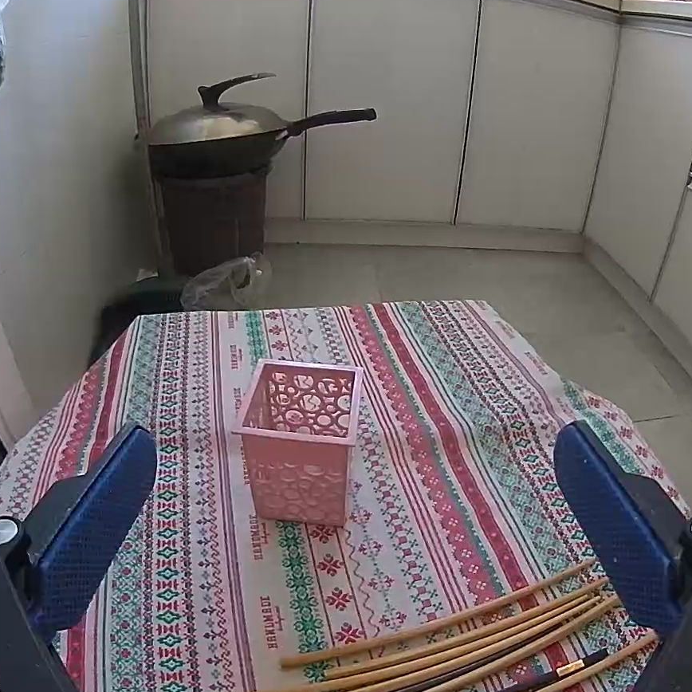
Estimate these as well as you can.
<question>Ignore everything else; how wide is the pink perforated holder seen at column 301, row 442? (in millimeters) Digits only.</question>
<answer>72</answer>
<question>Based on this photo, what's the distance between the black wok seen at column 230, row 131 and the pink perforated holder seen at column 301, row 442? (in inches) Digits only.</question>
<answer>28.6</answer>
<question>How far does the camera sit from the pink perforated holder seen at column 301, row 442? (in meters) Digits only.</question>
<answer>0.292</answer>
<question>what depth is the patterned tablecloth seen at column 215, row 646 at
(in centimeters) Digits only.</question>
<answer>24.6</answer>
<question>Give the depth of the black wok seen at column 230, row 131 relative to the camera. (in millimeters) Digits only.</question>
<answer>868</answer>
